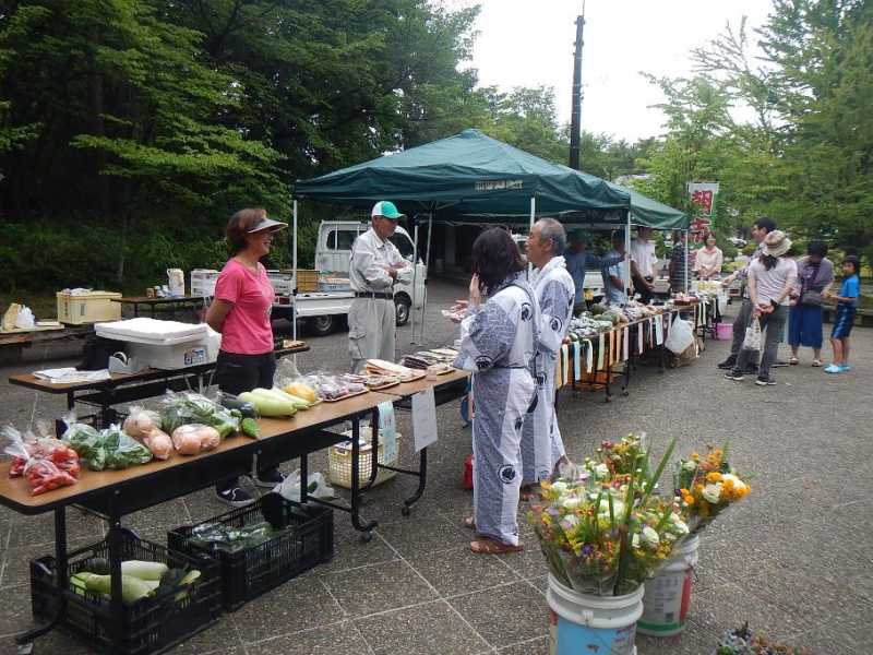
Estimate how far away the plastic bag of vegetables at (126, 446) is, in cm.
252.7
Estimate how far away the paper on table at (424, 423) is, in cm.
393.6
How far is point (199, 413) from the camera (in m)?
2.846
